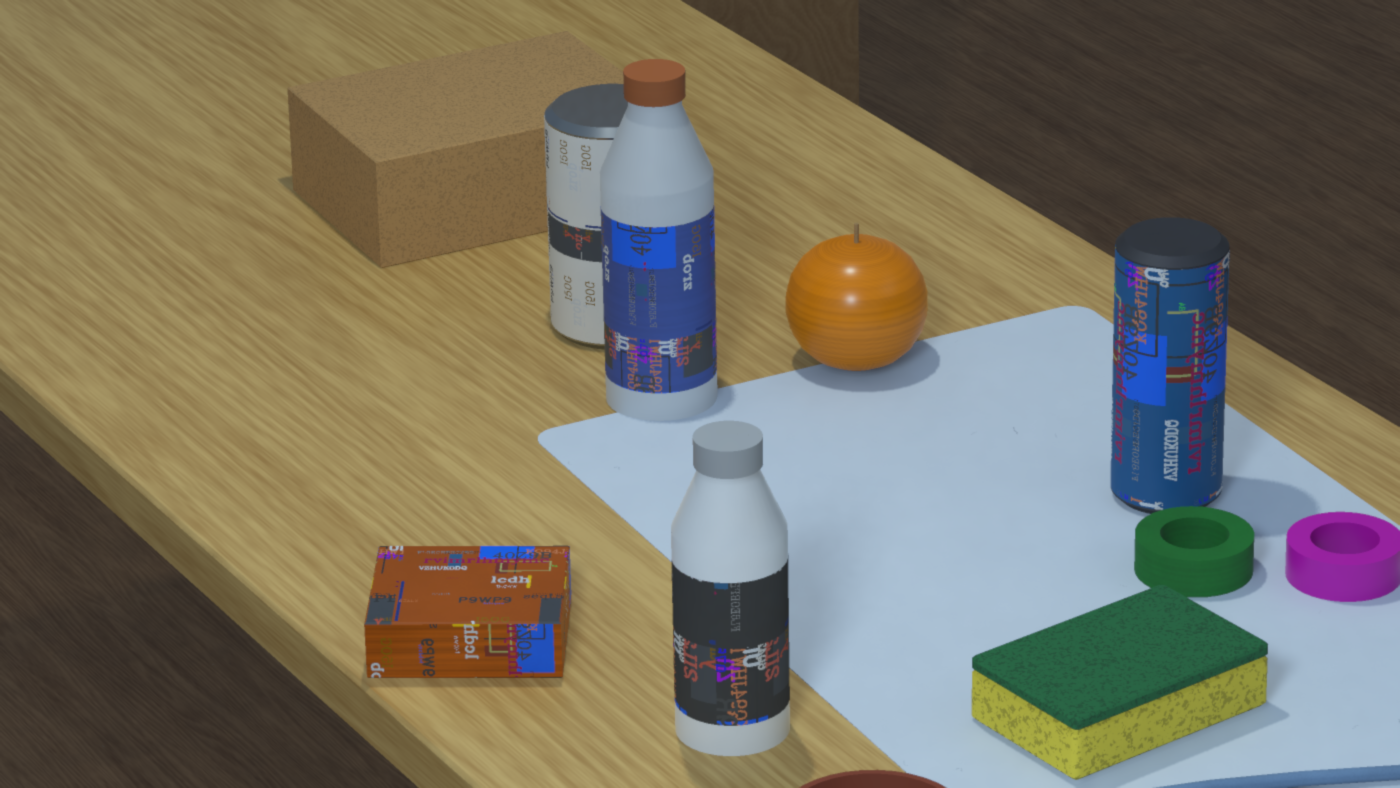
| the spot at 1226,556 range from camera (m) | 2.30 |
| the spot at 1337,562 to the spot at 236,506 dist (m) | 0.52 |
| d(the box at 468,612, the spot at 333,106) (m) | 0.52 |
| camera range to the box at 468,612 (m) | 2.25 |
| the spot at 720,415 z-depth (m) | 2.49 |
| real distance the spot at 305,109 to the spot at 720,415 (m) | 0.35 |
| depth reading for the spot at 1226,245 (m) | 2.34 |
